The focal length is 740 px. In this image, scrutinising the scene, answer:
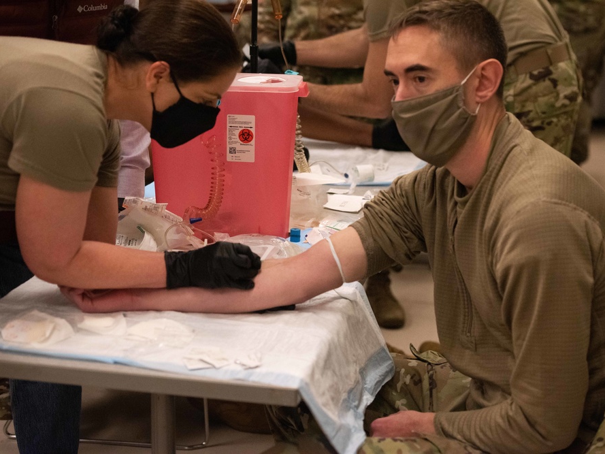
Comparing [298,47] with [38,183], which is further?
[298,47]

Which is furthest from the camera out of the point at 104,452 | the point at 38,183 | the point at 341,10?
the point at 341,10

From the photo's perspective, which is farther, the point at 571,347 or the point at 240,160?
the point at 240,160

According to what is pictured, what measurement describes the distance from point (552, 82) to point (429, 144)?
160 centimetres

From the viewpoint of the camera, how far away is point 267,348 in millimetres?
1266

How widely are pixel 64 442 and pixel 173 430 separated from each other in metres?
0.49

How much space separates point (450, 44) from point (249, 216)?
68 cm

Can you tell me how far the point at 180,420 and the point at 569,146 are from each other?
187cm

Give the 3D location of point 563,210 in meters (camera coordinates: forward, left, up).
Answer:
(1.25, -0.44, 0.03)

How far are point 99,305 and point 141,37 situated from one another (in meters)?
0.50

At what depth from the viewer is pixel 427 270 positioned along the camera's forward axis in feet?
12.4

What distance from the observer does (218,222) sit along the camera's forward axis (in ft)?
6.17

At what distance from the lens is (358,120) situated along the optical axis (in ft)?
10.7

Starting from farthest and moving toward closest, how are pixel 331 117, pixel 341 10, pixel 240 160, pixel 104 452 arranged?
pixel 341 10
pixel 331 117
pixel 104 452
pixel 240 160

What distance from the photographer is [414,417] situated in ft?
4.80

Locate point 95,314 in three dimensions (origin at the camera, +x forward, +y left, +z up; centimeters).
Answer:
(137, 38, -16)

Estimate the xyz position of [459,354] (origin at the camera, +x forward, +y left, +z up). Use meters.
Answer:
(1.51, -0.32, -0.26)

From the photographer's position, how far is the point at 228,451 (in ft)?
7.40

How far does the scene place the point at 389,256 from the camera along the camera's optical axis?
63.1 inches

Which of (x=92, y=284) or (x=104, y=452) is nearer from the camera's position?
(x=92, y=284)

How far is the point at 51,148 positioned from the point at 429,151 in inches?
27.5

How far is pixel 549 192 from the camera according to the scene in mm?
1278

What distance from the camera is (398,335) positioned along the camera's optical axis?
3.08 metres
